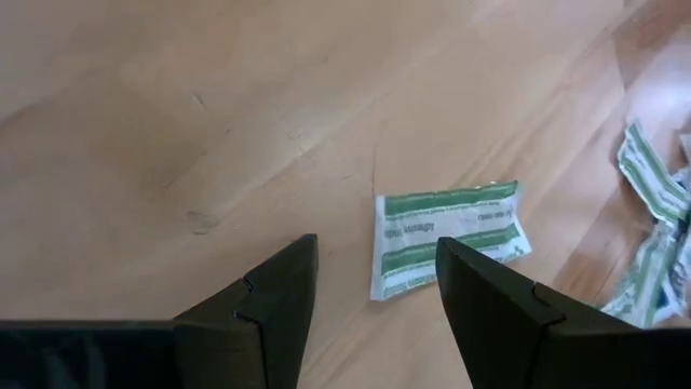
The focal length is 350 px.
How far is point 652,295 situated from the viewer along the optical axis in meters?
0.229

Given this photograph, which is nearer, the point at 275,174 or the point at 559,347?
the point at 559,347

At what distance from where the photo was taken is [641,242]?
0.729 ft

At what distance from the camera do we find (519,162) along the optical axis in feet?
0.493

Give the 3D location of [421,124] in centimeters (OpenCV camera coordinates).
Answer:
(2.5, -2.5, 12.0)

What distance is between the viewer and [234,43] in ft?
0.283

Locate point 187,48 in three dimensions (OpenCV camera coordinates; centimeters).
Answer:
(-3.7, -3.5, 8.1)

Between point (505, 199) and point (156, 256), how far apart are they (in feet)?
0.429

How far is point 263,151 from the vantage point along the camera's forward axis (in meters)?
0.093

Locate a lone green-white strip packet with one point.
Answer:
(448, 230)

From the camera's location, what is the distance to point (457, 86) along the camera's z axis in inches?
4.99

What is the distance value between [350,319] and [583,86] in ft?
0.520

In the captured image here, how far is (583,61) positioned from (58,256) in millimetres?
214

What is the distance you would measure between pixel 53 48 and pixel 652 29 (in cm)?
27.8

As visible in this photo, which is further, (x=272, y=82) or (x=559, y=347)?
(x=272, y=82)

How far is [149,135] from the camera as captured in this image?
79 millimetres

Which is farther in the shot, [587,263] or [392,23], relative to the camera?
[587,263]

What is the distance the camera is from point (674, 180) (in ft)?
0.772
